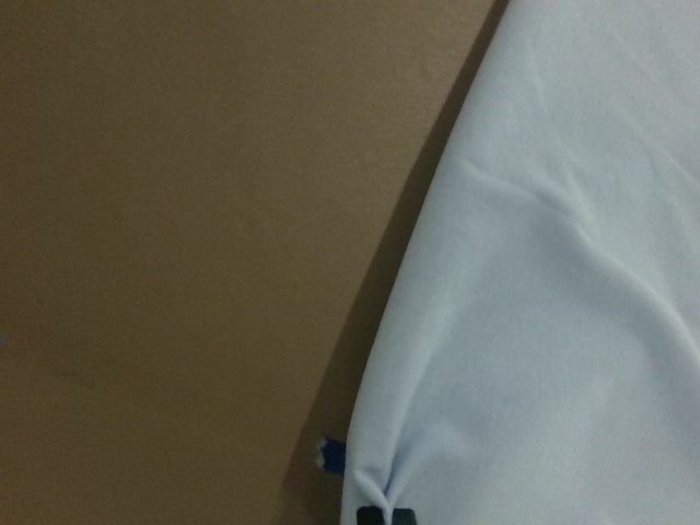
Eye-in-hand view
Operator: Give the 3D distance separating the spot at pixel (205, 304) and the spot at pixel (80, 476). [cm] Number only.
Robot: 5.9
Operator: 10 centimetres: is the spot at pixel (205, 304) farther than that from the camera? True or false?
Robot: True.
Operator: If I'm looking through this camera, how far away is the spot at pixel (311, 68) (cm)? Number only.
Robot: 16.4
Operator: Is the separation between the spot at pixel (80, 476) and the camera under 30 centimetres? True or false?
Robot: True.
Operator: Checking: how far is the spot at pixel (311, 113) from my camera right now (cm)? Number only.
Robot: 16.4
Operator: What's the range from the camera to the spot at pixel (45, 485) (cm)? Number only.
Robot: 14.0
